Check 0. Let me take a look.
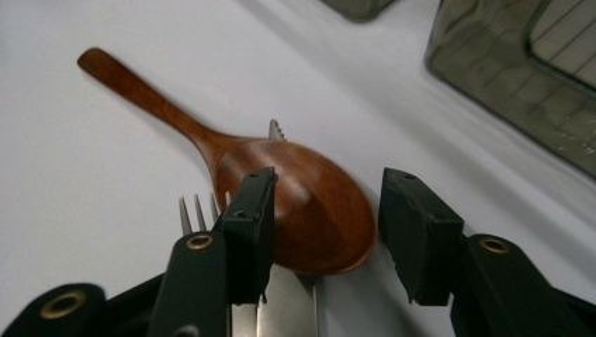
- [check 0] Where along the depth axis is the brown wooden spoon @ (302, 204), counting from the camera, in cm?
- It's 9.3 centimetres away.
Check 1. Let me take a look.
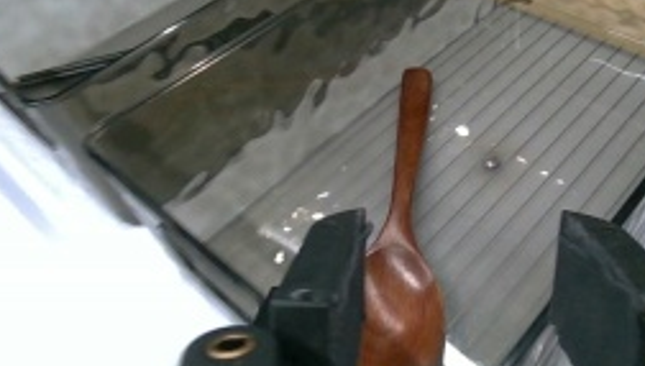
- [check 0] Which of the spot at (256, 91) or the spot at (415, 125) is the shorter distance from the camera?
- The spot at (415, 125) is nearer the lens.
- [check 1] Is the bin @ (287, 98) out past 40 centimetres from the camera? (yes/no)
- no
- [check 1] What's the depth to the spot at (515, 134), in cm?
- Roughly 26.2 centimetres.
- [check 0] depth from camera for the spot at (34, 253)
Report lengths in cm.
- Approximately 13.1 centimetres.
